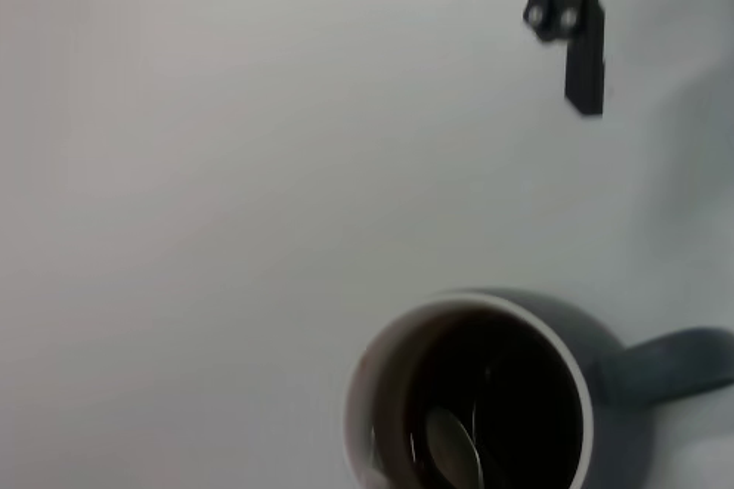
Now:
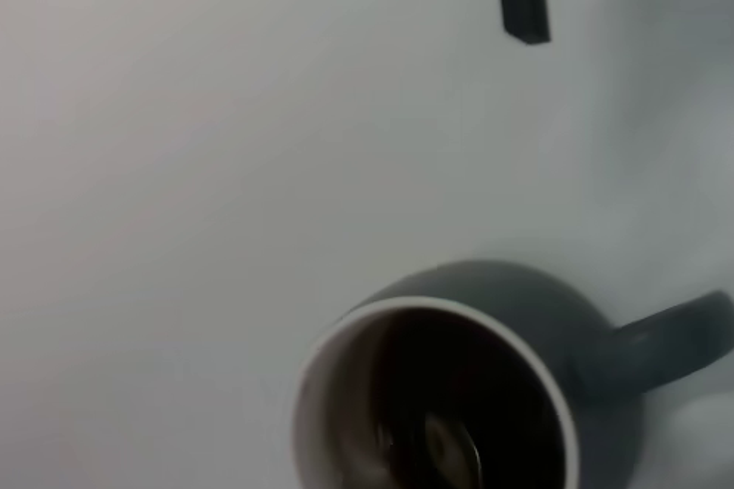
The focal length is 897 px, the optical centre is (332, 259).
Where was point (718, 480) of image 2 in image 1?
out of view
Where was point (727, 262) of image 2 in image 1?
out of view
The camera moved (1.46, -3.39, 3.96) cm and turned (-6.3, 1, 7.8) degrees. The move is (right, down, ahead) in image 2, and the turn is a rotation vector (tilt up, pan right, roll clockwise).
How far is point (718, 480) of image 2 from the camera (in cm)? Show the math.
In image 1: out of view, so can't triangulate
Estimated depth ≈ 28.1 cm
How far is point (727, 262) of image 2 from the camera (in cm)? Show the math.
In image 1: out of view, so can't triangulate
Estimated depth ≈ 27.7 cm
